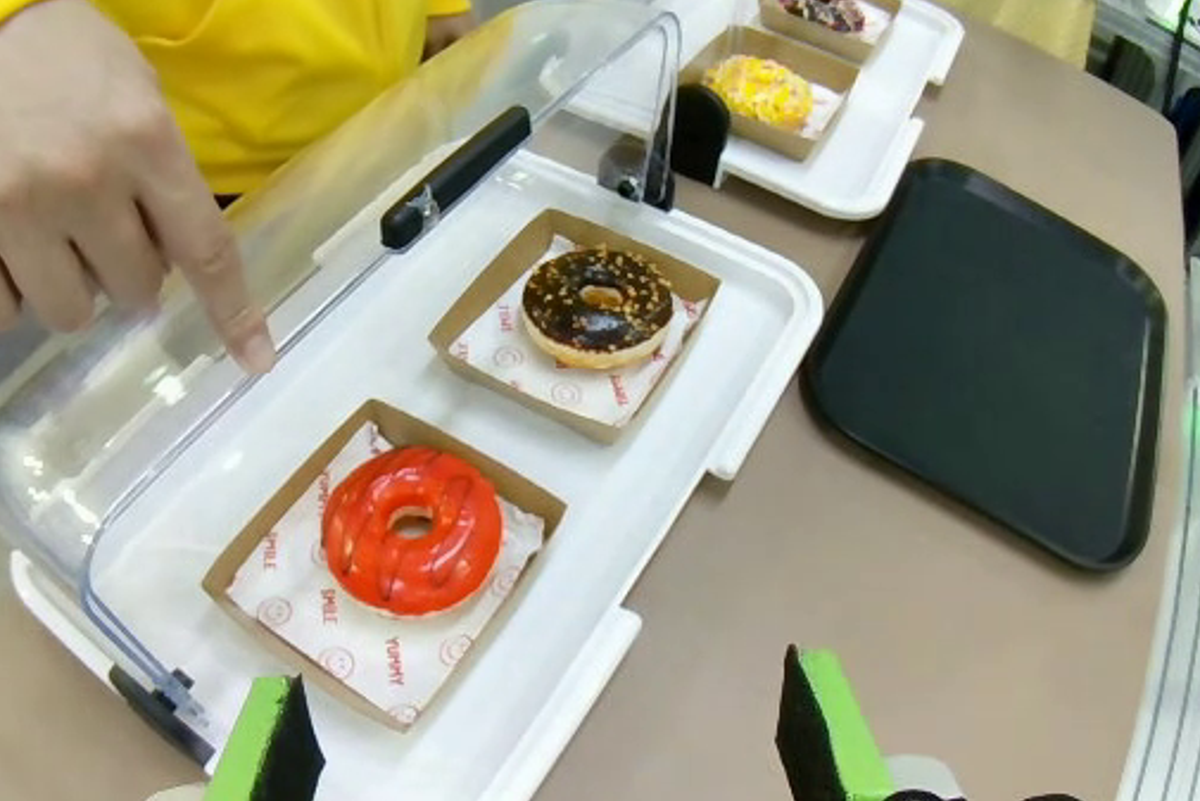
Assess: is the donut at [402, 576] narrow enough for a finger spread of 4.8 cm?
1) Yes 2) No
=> 2)
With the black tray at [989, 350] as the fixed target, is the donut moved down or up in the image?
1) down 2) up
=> 2)
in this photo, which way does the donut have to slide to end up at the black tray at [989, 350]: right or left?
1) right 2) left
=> 1)
